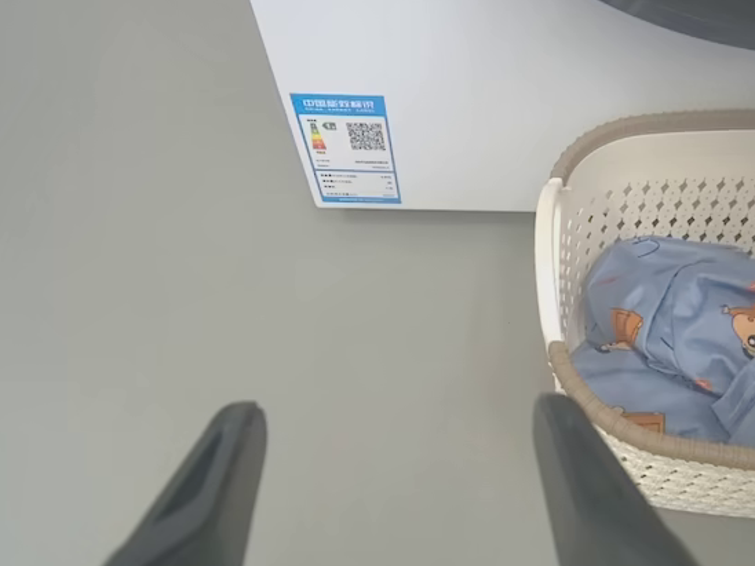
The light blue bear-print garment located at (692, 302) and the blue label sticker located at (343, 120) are 0.25m apart.
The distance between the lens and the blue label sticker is 0.45m.
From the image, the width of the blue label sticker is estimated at 0.06m.
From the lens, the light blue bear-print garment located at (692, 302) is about 0.39m away.
